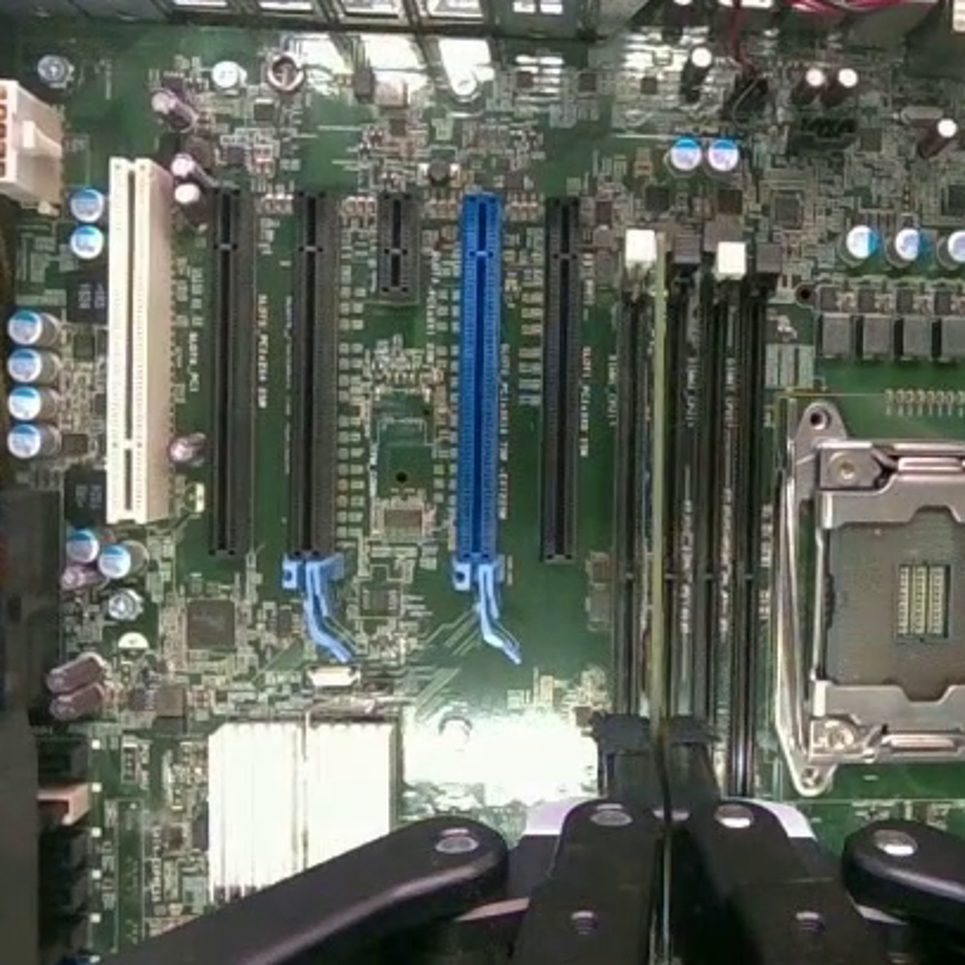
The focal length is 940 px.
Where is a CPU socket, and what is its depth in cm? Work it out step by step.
Pixel: (925, 641)
Endpoints: (921, 439), (928, 757)
Apparent size = sqrt((928 - 921)^2 + (757 - 439)^2) = 318 px
Physical size: about 8.3 cm
Depth = focal length * physical size / apparent size = 940 * 8.3 / 318 = 24.5 cm
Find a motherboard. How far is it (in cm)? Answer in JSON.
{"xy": [513, 394], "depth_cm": 23.7}
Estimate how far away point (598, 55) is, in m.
0.237
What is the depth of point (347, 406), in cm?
23.4
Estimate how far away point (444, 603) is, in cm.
23.7
